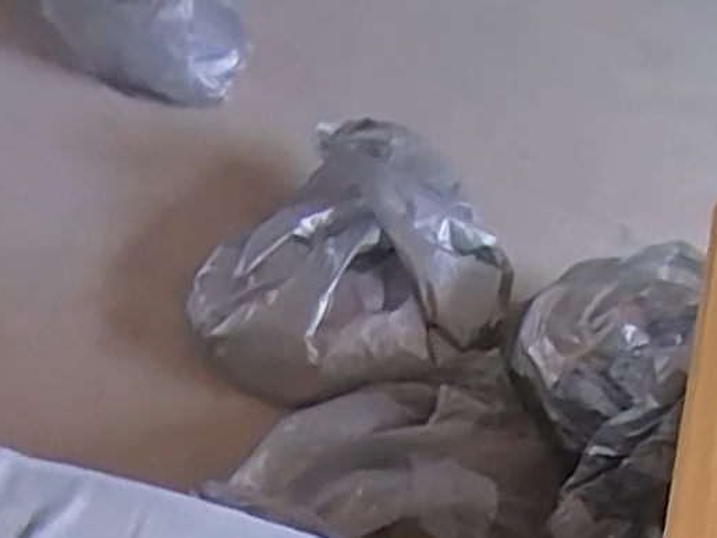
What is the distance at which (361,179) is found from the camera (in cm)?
145.0

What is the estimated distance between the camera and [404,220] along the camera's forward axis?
141.5 centimetres

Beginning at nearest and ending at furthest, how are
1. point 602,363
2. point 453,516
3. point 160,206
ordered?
point 453,516 < point 602,363 < point 160,206

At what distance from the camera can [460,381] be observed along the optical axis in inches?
50.71

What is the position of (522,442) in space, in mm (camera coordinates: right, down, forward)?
(202, 213, 1164)

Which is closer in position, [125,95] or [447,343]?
[447,343]

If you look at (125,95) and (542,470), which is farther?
(125,95)

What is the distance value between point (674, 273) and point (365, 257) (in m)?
0.42

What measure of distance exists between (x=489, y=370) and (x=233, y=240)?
0.46m

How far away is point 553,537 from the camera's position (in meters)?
1.05

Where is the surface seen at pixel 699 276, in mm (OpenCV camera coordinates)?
(438, 10, 1216)

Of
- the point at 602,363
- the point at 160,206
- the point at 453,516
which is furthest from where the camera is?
the point at 160,206

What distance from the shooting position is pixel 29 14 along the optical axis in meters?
1.75

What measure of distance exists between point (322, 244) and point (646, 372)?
0.51 metres

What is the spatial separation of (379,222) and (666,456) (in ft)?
1.92

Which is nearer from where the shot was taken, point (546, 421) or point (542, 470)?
point (542, 470)

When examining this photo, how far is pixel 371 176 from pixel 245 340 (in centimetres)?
34.9

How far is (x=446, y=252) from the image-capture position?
4.581ft

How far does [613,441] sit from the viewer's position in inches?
39.11

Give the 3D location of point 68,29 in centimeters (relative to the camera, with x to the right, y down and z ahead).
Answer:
(-53.3, -43.9, 174.4)

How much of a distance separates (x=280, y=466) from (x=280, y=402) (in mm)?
295

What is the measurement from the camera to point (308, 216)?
4.695ft

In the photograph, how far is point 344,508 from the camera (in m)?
0.98
